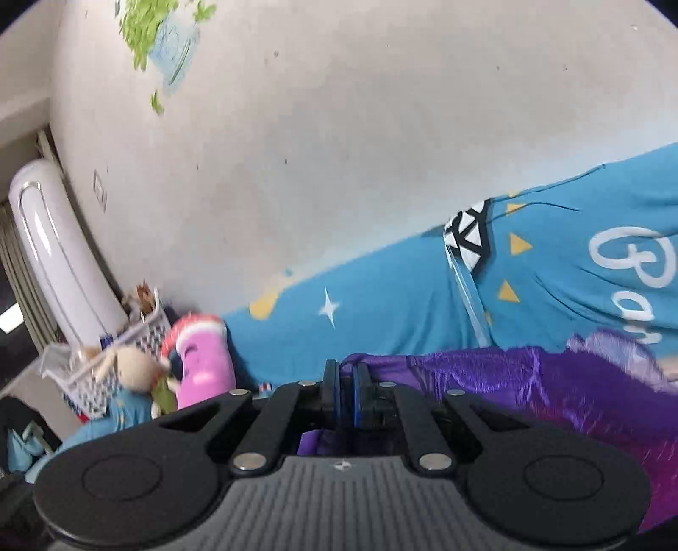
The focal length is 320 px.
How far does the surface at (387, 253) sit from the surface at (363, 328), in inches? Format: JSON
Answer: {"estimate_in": 3.8}
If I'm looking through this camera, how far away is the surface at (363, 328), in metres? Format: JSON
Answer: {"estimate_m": 0.392}
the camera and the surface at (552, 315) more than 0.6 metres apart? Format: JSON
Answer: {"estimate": false}
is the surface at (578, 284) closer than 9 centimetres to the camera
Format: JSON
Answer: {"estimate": false}
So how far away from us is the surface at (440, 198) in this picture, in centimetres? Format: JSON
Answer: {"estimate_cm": 36.0}
